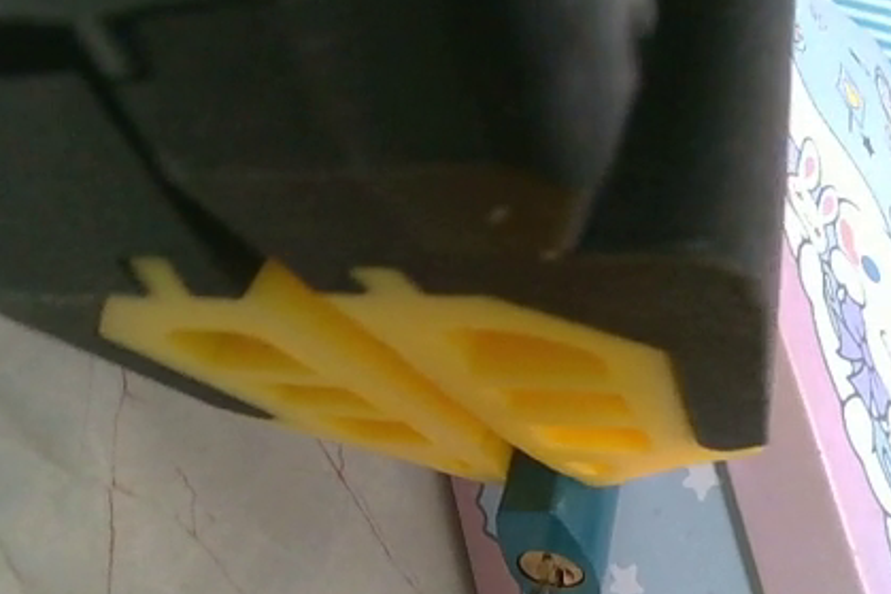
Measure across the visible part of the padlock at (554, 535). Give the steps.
True size ≈ 1.4 cm
Endpoints: (494, 521), (608, 548)
Apparent size = √((608 - 494)² + (548 - 521)²) = 117 px
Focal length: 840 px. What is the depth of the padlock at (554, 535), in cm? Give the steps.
Distance from the camera = focal length · true size / apparent size = 840 · 1.4 / 117 = 10.1 cm
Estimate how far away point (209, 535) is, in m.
0.13
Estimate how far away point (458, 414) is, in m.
0.07
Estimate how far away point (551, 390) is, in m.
0.06
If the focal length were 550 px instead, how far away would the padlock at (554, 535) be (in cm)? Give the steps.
Distance from the camera = focal length · true size / apparent size = 550 · 1.4 / 117 = 6.6 cm
